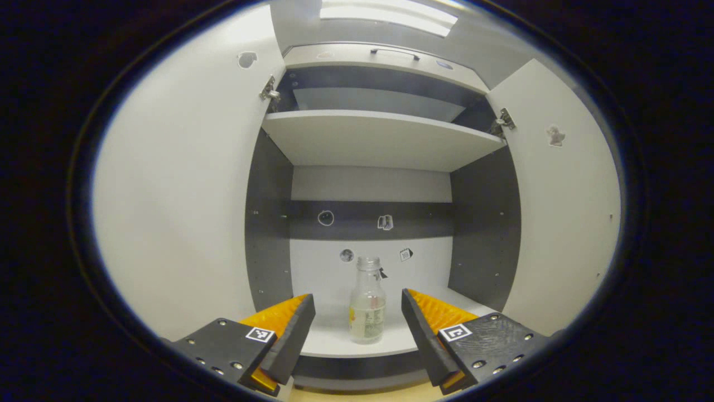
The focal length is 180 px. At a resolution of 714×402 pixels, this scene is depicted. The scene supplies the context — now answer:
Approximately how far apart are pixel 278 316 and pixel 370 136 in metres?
0.336

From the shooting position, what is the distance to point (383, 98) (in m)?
0.375

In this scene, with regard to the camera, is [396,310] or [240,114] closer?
[240,114]

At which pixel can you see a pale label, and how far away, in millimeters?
(367, 323), 231 millimeters

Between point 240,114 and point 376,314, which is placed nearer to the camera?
point 240,114

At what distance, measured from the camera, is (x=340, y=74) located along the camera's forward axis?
11.15 inches

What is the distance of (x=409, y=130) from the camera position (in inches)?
11.35

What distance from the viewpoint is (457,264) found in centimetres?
46.1

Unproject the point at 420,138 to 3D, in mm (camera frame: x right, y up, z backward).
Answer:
(125, 146, -312)

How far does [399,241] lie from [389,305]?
0.221 meters

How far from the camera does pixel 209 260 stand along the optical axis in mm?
121

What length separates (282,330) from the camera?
0.277ft

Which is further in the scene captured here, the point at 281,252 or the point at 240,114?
the point at 281,252

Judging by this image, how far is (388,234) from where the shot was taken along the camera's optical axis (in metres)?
0.496

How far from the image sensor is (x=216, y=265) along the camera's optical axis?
5.16 inches

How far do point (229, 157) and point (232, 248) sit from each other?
118mm

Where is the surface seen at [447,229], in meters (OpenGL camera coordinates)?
(0.288, -0.092, -0.509)

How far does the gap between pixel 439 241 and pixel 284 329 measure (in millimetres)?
520
